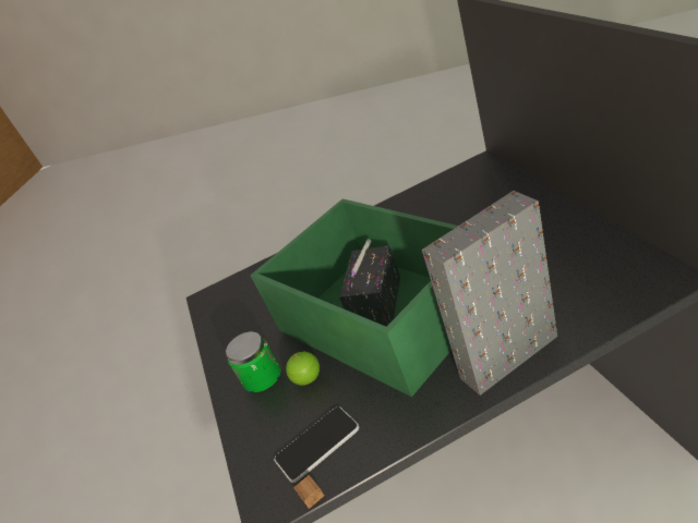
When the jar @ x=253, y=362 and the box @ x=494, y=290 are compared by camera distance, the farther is the jar.
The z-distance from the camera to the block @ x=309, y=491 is 96.7 cm.
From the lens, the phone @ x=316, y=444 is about 106.0 cm away.
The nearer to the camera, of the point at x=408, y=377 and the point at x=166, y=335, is the point at x=408, y=377.
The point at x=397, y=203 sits 163.6 cm from the camera.
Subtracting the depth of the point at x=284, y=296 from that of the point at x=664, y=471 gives 22.6 cm.
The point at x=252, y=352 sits 116.9 cm from the camera.
